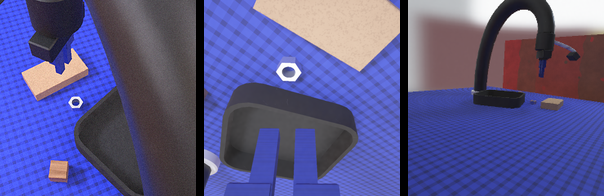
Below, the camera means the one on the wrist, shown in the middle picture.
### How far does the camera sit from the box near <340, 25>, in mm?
170 millimetres

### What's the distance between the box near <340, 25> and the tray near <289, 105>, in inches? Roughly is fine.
4 inches

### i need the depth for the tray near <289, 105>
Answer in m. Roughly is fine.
0.24 metres

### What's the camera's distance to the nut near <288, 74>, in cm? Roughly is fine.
23 centimetres

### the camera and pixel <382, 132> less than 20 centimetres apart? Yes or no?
no

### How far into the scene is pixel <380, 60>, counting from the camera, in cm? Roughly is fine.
22 centimetres

